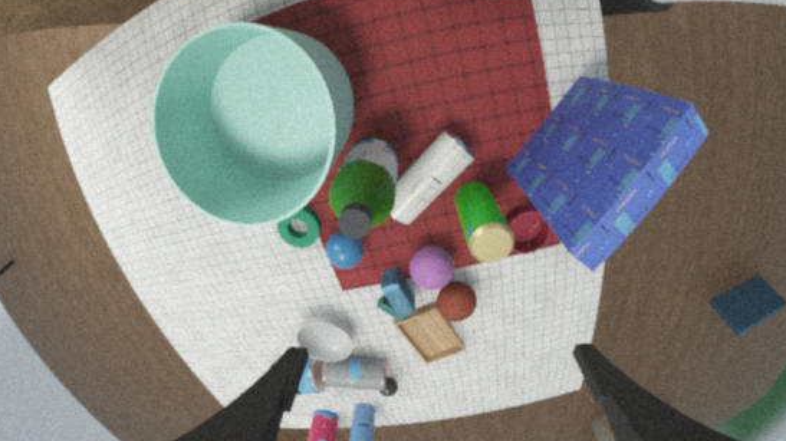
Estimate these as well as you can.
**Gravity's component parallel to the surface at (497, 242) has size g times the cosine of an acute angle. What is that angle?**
90 degrees

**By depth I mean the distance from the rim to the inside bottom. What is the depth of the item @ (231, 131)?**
13.1 centimetres

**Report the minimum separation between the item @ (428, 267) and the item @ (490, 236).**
5.6 centimetres

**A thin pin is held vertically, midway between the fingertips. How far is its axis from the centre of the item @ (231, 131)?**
19.1 centimetres

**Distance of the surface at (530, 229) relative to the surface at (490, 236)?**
17.7 centimetres

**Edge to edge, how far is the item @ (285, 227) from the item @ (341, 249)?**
1.7 centimetres

